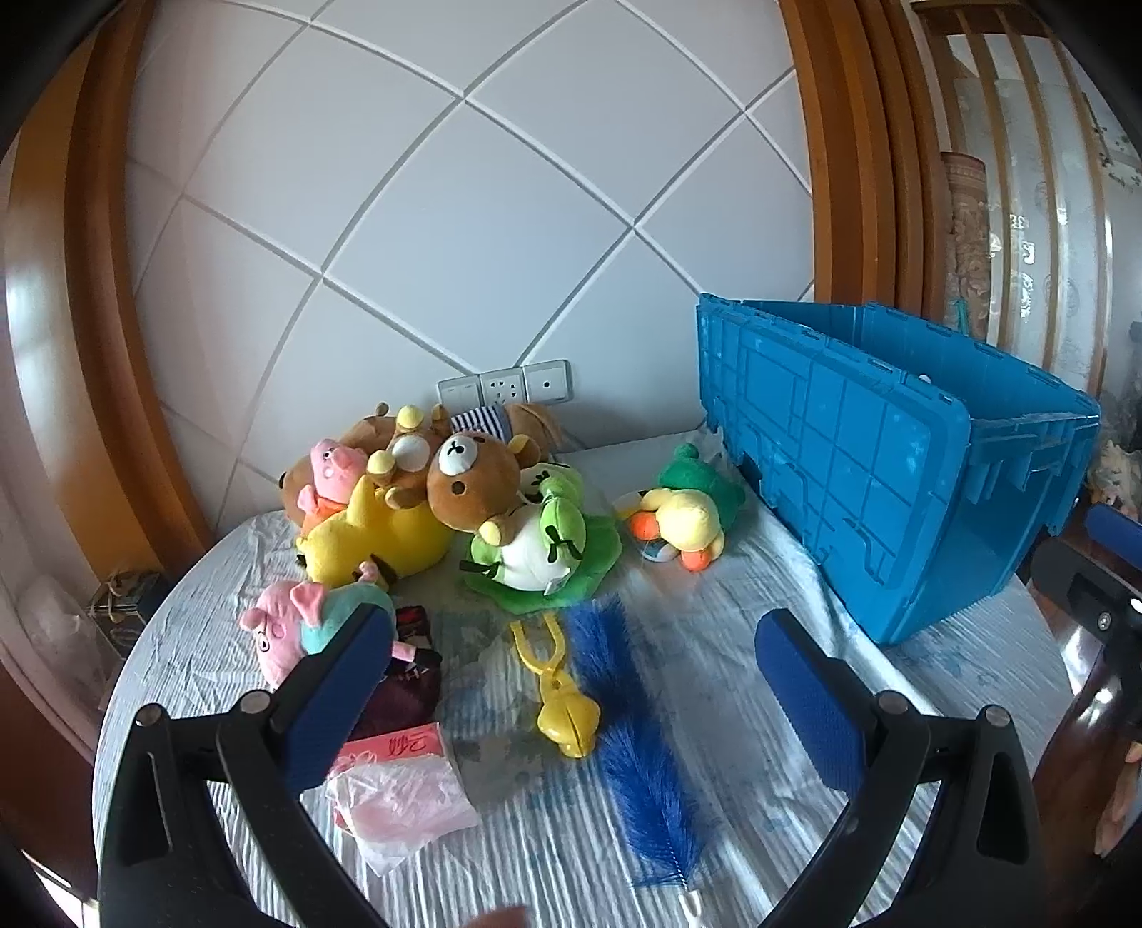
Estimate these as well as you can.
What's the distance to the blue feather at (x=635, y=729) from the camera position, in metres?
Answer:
0.345 metres
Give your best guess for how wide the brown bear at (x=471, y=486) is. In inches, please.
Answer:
4.2 inches
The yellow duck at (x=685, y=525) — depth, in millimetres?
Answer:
505 millimetres
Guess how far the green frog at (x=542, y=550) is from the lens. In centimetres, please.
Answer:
47.4 centimetres
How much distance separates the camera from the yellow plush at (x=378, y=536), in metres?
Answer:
0.494 metres
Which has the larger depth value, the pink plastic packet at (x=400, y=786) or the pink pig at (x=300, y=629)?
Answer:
the pink pig
